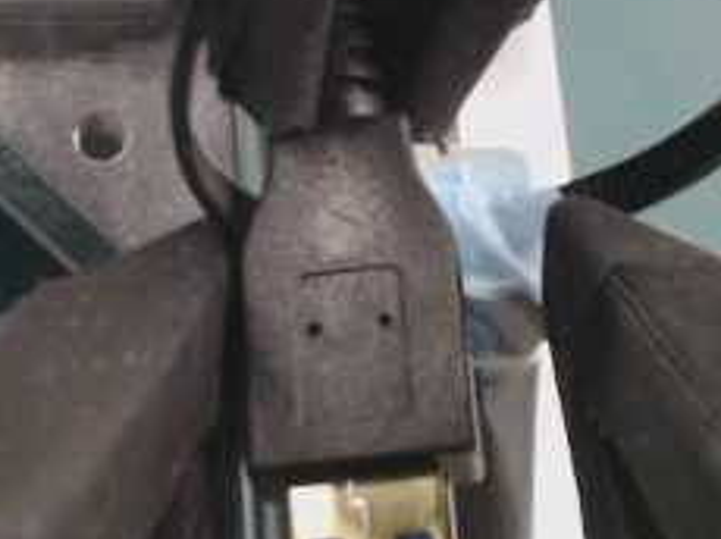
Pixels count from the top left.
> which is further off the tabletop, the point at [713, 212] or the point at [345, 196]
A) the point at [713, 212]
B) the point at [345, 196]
B
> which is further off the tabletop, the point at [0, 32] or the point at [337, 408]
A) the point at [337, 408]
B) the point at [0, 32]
A
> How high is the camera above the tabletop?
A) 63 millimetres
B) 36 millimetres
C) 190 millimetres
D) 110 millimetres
C
